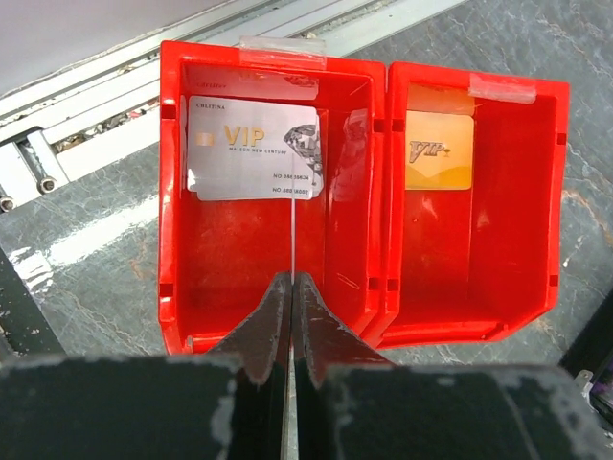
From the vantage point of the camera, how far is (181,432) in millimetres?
30

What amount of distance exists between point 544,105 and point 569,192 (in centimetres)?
12.8

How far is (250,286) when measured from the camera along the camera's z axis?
29.4 centimetres

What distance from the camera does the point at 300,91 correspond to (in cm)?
25.4

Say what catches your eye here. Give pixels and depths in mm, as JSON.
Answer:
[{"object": "silver VIP cards", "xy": [255, 149], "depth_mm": 278}, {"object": "orange card", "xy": [440, 150], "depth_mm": 307}]

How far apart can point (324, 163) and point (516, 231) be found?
14.0 centimetres

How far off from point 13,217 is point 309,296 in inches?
9.35

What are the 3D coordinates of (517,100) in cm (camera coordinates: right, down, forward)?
(12.4, -7.6, 24.4)

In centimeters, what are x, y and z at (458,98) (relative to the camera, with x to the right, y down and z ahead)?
(9.5, -8.2, 26.1)

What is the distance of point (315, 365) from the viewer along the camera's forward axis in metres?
0.072

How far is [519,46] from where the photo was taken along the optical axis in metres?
0.333

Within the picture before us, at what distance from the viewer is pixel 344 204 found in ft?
0.873

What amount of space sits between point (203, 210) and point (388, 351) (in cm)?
17.7

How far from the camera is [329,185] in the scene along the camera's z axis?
11.57 inches

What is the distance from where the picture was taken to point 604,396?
329 mm

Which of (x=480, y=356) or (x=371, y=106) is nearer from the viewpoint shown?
(x=371, y=106)

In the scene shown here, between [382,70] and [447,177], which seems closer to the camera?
[382,70]

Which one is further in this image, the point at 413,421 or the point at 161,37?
the point at 161,37
